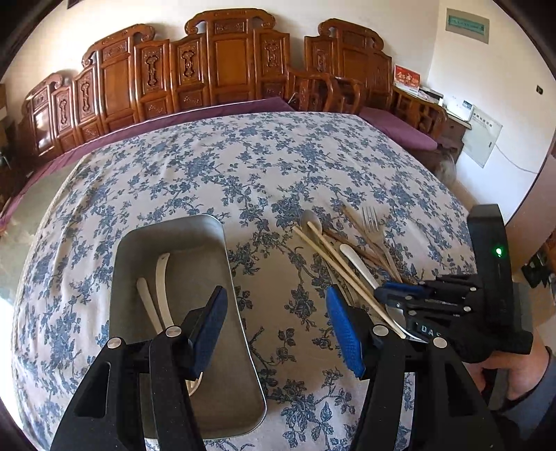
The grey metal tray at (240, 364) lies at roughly 0.171 m from the camera.
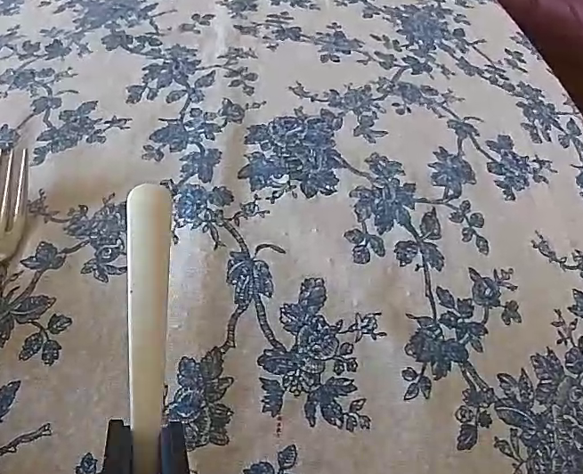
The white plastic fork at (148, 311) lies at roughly 0.133 m from the camera.
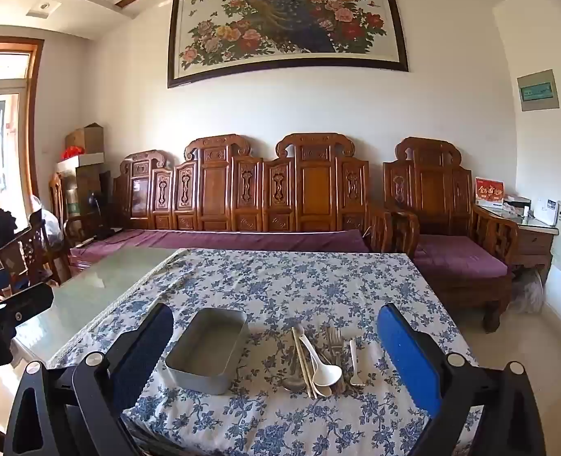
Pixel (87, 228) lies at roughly 1.595 m from the camera.
